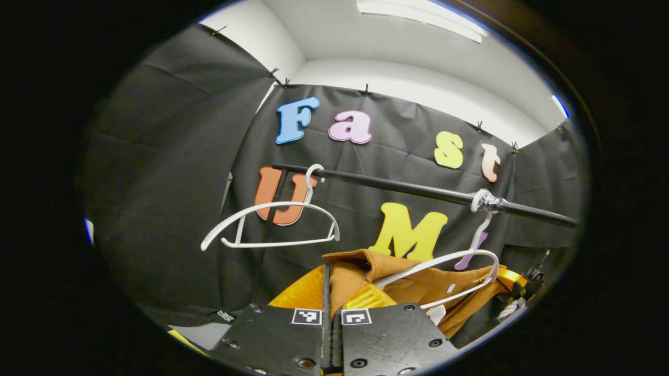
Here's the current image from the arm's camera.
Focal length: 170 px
Which object, the black rail located at x=418, y=192 or the point at x=380, y=100, has more distance to the camera? -> point at x=380, y=100
Which object, the point at x=360, y=78 or the point at x=316, y=218, has more distance to the camera? -> point at x=360, y=78
Which object, the point at x=219, y=162 or the point at x=329, y=306, has more distance to the camera? -> point at x=219, y=162
Which object, the point at x=458, y=183 or the point at x=229, y=174, has more distance to the camera? -> point at x=229, y=174
Estimate how far the black rail located at x=418, y=192 lies from the point at x=229, y=174 in the physical scene. Report lengths in cm. Digits only. -> 91.3
How much distance lies between the point at x=316, y=218 and the point at x=329, y=306, point to point? Report lengths in cm. Digits only. -> 71.9
